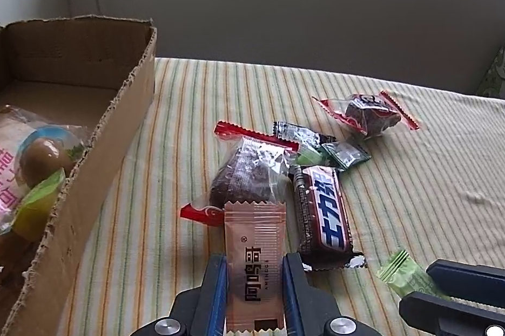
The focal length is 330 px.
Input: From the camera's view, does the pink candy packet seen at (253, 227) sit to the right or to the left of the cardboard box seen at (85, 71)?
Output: right
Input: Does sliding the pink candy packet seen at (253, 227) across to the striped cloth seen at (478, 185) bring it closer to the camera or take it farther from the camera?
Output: farther
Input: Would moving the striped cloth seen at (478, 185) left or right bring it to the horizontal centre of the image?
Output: left
